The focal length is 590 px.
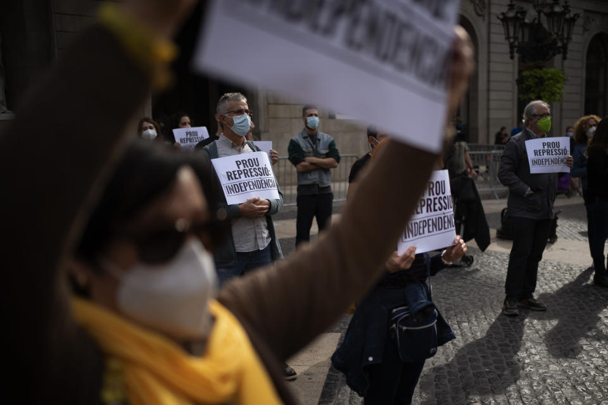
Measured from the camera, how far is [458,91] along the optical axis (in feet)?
3.96

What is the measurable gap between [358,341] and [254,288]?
5.61 ft

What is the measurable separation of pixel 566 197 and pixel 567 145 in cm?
857

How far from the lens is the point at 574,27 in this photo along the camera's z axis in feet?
83.3

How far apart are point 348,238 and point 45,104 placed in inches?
30.1

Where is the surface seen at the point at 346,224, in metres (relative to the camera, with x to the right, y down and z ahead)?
(0.10, 0.05, 1.41)

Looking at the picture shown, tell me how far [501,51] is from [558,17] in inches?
462

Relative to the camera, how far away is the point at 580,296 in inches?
247

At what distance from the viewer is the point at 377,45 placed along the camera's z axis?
1029 millimetres

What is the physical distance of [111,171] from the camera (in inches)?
39.2

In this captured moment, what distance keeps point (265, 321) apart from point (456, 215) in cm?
660

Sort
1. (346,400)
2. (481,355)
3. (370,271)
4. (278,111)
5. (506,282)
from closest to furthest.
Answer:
(370,271), (346,400), (481,355), (506,282), (278,111)

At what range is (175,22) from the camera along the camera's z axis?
34.2 inches

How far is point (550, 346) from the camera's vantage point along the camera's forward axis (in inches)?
190

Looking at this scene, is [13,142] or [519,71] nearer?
[13,142]

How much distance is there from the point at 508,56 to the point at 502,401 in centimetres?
2107

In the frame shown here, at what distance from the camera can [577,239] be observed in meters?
9.21

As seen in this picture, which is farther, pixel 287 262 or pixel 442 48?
pixel 287 262

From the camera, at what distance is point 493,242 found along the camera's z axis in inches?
353

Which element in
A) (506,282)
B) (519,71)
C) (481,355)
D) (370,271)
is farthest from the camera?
(519,71)

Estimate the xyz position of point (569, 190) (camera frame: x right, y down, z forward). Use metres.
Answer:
(5.33, -0.24, 11.95)

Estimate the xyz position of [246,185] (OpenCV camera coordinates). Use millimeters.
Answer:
(-393, -118, 4027)

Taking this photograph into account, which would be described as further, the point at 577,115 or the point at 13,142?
the point at 577,115
